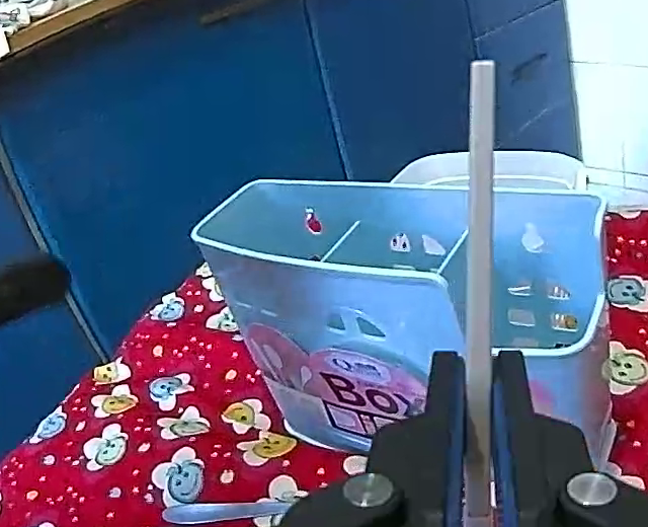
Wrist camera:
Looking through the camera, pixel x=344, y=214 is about 32 cm away.
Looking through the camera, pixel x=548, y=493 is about 7 cm away.
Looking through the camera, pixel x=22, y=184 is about 65 cm away.
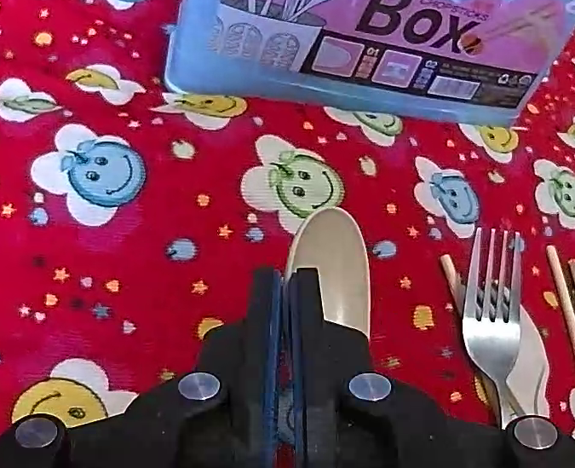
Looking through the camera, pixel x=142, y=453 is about 7 cm away.
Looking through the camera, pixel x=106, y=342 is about 15 cm away.
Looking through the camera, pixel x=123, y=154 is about 18 cm away.
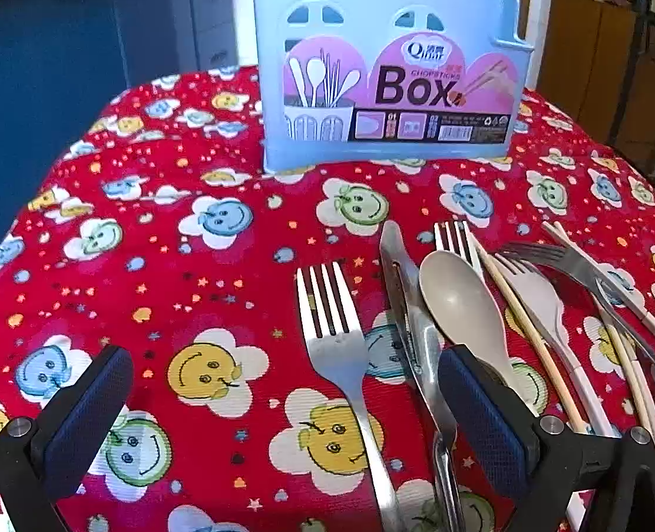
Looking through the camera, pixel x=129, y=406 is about 12 cm away.
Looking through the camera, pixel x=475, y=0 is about 16 cm away.
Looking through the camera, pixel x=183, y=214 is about 19 cm away.
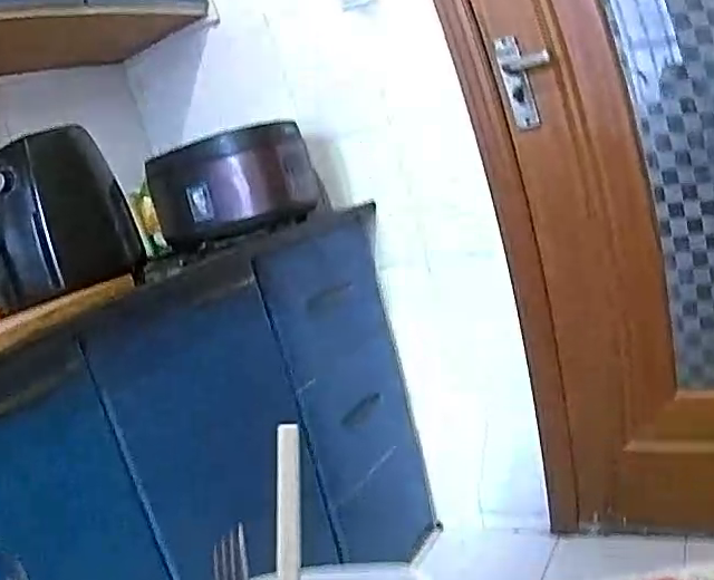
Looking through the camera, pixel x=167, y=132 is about 164 cm away.
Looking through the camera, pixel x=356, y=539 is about 128 cm away.
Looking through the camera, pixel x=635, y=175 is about 120 cm away.
